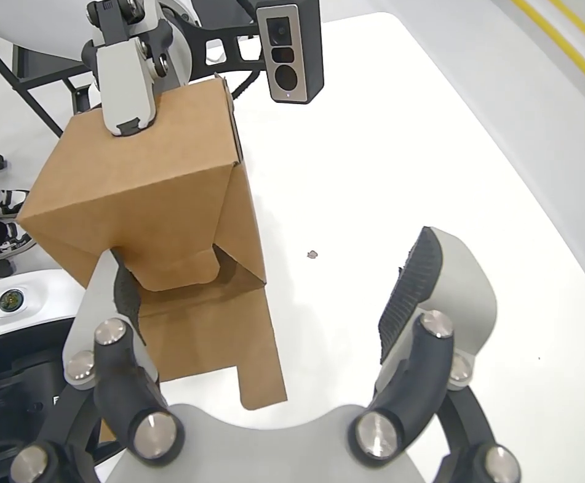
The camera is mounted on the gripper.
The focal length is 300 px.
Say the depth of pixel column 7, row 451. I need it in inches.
21.1 in
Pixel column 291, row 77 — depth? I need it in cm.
20.2 cm
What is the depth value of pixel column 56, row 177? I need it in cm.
11.1 cm
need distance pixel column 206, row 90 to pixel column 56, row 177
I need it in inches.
3.0 in
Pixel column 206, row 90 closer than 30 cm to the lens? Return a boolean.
true
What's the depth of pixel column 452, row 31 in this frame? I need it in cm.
140.0 cm
